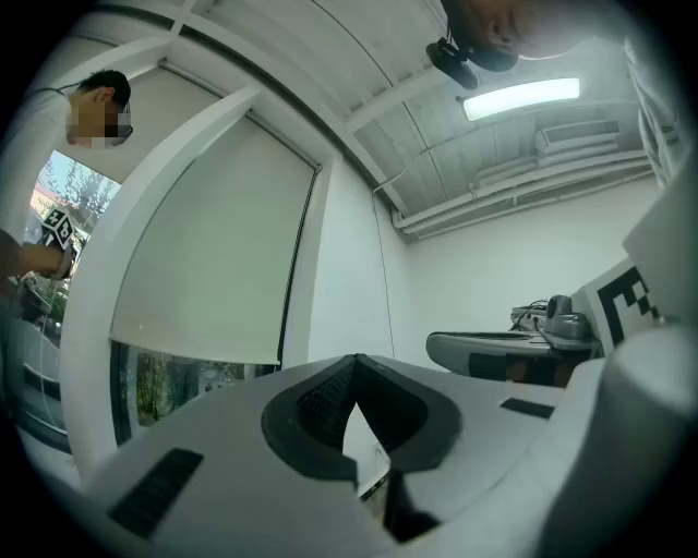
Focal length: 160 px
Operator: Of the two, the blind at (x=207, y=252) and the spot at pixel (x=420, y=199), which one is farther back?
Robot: spot at pixel (x=420, y=199)
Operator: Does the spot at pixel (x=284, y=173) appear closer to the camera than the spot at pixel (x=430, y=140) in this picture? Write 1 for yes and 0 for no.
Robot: 1
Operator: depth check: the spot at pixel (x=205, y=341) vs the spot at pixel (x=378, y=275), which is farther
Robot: spot at pixel (x=378, y=275)
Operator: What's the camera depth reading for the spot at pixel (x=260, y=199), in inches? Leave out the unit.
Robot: 31.3
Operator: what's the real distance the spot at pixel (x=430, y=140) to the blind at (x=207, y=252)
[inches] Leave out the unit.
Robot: 74.7
